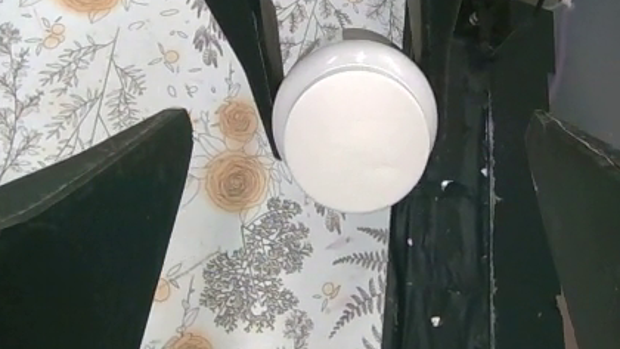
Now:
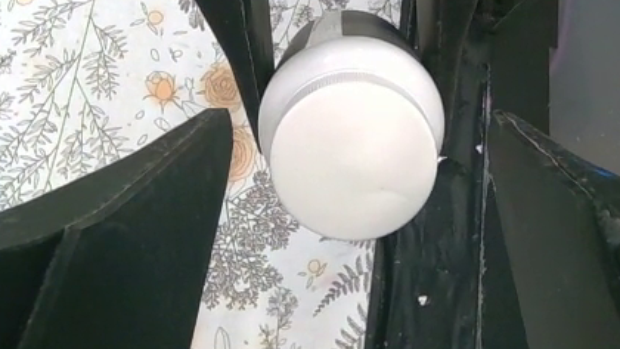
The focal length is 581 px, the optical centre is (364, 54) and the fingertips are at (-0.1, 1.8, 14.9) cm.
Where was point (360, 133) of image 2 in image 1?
[360, 117]
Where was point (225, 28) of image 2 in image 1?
[240, 40]
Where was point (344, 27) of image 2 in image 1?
[345, 35]
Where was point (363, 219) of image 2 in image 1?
[365, 193]
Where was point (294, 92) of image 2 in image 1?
[301, 88]
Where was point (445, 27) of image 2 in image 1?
[433, 30]
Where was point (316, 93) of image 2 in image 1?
[320, 84]
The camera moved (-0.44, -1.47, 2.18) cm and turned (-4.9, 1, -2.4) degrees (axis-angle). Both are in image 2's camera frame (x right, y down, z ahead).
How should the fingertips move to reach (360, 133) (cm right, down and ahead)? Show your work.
Match in image 1: (360, 117)
Lens distortion: small
With the camera's turn undone = (360, 117) rotated by (4.9, -1, 2.4) degrees = (348, 67)
Disparity in y = 67 - 133 = -66 px
Pixels from centre = 67 - 54 = 13 px
Depth = (focal length * move down - pixels from centre * move ahead) / disparity = (581 * (-1.47) - 13 * 2.18) / (-66) = (-854.07 - 28.34) / (-66) = -882.41 / (-66) = 13.4 cm
Right of the camera = (x - centre x) * depth / focal length = (360 - 364) * 13.4 / 581 = -0.1 cm
Down from the camera = (y - centre y) * depth / focal length = (133 - 54) * 13.4 / 581 = 1.8 cm
Offset = (right, down, depth) - fingertips = (-0.1, 1.8, 13.4) - (-0.1, 1.8, 14.9) = (0.0, 0.0, -1.5) cm
Between the fingers? maybe
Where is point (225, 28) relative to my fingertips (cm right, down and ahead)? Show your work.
Match in image 1: (240, 40)
Lens distortion: small
With the camera's turn undone = (240, 40) rotated by (4.9, -1, 2.4) degrees = (230, -16)
Disparity in y = -16 - 28 = -44 px
Pixels from centre = -16 - 54 = -70 px
Depth = (focal length * move down - pixels from centre * move ahead) / disparity = (581 * (-1.47) - (-70) * 2.18) / (-44) = (-854.07 - (-152.6)) / (-44) = -701.47 / (-44) = 15.9 cm
Right of the camera = (x - centre x) * depth / focal length = (225 - 364) * 15.9 / 581 = -3.8 cm
Down from the camera = (y - centre y) * depth / focal length = (28 - 54) * 15.9 / 581 = -0.7 cm
Offset = (right, down, depth) - fingertips = (-3.8, -0.7, 15.9) - (-0.1, 1.8, 14.9) = (-3.7, -2.5, 1.0) cm
Between the fingers? no
